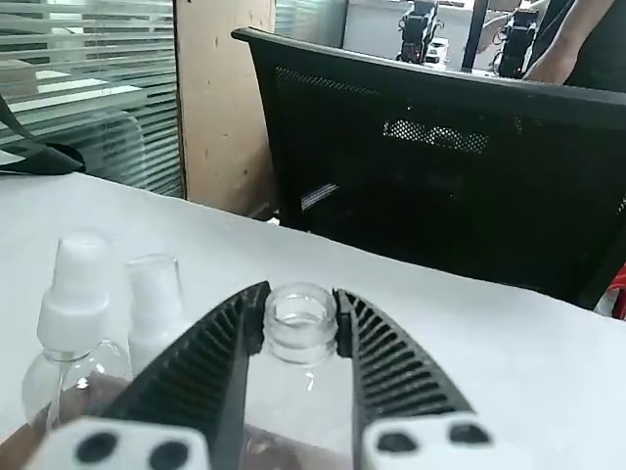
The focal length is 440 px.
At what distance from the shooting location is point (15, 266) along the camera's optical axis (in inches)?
16.34

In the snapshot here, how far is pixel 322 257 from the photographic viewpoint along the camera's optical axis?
48.2 cm

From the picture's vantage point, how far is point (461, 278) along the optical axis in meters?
0.464

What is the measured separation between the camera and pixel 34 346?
0.328m

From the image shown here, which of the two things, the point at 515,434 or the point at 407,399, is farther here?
the point at 515,434

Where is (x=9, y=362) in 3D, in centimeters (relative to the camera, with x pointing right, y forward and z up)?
(-22.2, 31.1, -9.0)

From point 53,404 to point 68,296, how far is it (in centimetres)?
4.9

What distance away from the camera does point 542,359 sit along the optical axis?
0.362 metres

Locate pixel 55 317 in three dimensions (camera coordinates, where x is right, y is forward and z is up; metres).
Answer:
(-0.095, 0.157, -0.029)

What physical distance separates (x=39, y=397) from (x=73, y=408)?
0.53 inches

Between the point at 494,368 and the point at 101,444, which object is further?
the point at 494,368

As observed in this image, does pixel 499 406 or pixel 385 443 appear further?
pixel 499 406

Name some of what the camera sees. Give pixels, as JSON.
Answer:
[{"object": "black chair", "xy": [440, 147]}, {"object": "light wooden panel", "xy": [226, 109]}]

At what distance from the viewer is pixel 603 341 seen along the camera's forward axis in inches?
15.38

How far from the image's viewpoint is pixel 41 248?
44.8 centimetres

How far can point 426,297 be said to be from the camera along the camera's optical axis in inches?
16.92

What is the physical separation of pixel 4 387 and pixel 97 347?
0.587 feet

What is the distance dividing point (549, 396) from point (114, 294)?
1.195 feet
